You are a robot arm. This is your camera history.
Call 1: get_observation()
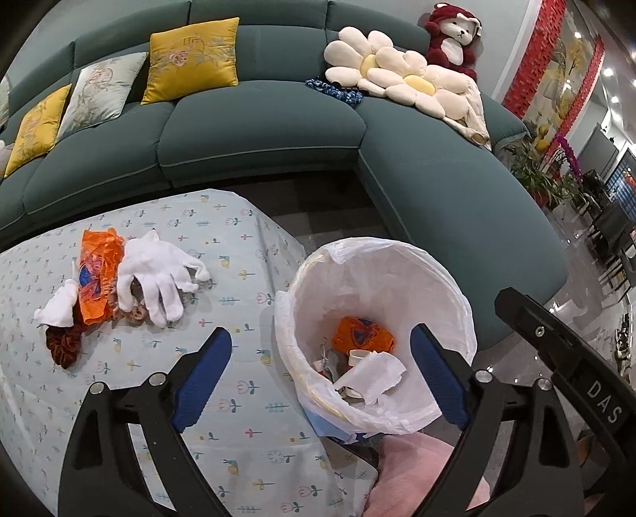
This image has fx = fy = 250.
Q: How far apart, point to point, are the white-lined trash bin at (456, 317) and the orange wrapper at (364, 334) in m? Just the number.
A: 0.202
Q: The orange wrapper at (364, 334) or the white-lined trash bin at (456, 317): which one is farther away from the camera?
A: orange wrapper
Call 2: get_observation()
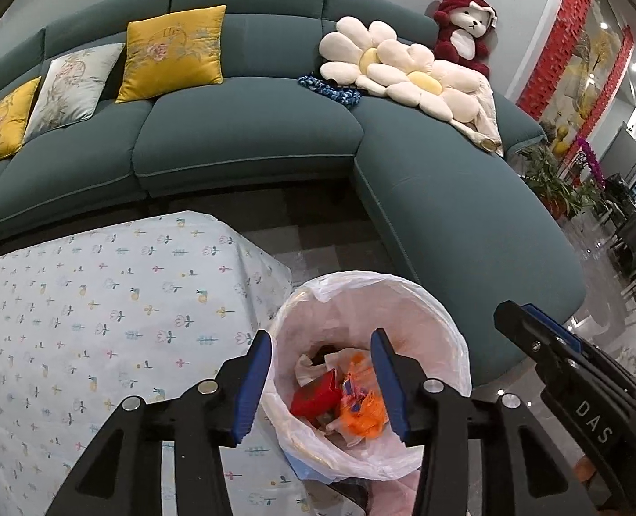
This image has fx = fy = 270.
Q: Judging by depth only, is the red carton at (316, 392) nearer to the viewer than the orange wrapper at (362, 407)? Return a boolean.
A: false
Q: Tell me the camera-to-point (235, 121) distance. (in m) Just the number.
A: 0.669
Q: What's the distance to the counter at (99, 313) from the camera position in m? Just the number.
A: 0.262
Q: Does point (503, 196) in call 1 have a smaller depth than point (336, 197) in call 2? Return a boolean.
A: true
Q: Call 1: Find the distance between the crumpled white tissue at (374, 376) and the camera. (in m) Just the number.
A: 0.359
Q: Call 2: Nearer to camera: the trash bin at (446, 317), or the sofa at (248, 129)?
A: trash bin
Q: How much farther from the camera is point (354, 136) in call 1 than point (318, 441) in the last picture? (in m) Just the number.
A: 0.538
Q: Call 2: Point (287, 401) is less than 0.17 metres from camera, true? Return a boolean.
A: false
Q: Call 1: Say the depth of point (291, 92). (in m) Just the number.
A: 0.769
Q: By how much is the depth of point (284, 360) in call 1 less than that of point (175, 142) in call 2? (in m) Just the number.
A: 0.384
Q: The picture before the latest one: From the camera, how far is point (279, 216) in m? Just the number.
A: 0.953
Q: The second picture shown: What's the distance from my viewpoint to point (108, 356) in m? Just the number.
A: 0.236
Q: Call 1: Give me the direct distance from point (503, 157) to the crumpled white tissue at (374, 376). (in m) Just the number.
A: 1.663
